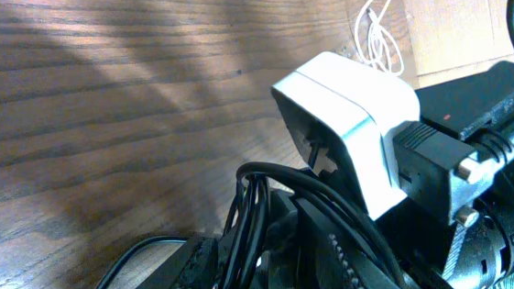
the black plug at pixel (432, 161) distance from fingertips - 5.7 centimetres.
